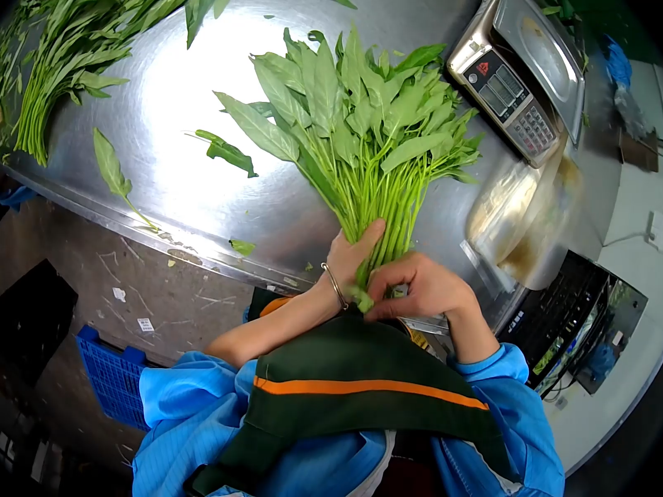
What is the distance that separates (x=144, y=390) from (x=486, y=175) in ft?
2.190

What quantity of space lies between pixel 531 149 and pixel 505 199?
0.141 meters

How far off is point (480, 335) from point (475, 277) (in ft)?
1.135

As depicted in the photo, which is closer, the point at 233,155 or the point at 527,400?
the point at 527,400

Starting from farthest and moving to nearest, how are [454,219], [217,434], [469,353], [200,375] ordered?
[454,219], [469,353], [200,375], [217,434]

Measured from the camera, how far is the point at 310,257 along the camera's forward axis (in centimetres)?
45.1

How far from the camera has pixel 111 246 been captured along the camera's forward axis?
103.7 cm

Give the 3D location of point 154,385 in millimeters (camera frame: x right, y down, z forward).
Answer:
(-163, 130, 169)

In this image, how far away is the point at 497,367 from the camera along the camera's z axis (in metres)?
0.252

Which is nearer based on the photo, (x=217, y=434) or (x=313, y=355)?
(x=217, y=434)

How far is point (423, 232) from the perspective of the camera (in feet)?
1.562

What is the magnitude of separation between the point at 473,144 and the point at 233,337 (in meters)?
0.526

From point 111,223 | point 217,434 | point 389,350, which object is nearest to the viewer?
point 217,434

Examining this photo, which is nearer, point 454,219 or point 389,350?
point 389,350

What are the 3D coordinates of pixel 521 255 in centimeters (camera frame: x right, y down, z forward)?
(53.4, 2.1, 57.1)

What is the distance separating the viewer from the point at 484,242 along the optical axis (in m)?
0.521

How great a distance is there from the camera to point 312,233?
435 millimetres

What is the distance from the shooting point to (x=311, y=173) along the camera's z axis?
1.141ft

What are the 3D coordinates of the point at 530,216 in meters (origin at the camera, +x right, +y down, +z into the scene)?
(0.460, -0.070, 0.454)

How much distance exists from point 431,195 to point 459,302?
0.260m

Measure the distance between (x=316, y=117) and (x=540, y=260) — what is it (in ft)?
2.441

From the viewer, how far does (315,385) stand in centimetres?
18.2

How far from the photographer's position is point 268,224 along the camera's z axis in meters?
0.408
